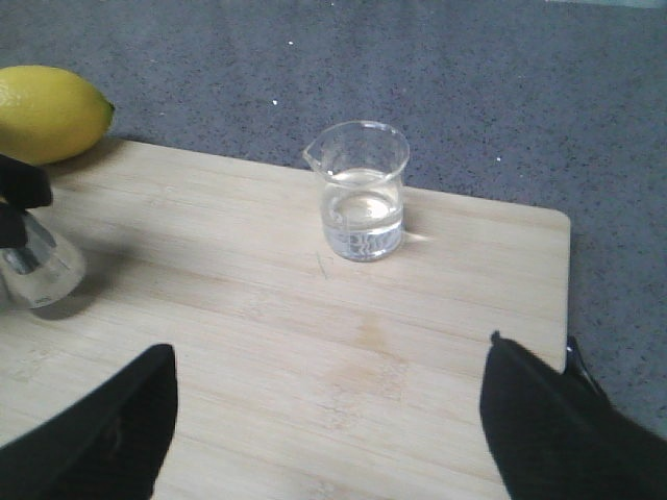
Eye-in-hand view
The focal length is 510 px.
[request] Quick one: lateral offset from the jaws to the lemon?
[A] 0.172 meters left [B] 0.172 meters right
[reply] [A] 0.172 meters left
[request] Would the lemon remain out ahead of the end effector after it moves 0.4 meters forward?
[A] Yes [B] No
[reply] [B] No
